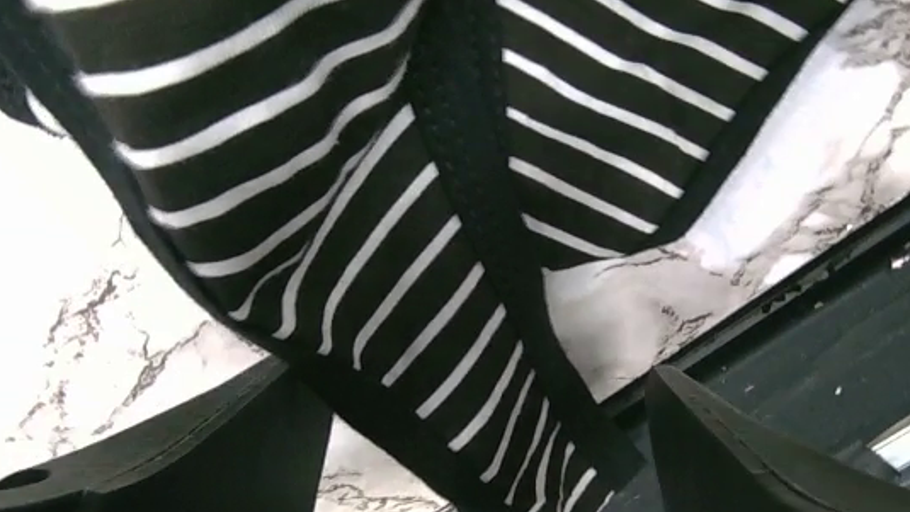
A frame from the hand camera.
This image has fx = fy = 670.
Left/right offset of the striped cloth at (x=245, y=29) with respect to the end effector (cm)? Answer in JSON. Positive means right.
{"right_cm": -2.5}
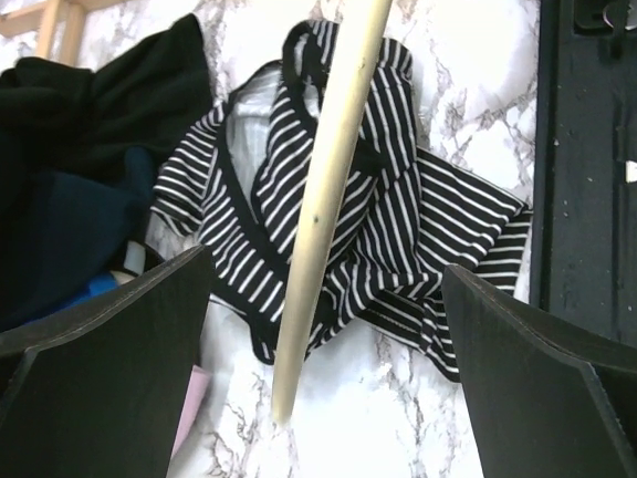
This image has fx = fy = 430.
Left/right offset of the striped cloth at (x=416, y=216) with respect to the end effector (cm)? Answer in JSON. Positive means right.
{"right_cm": 6.2}
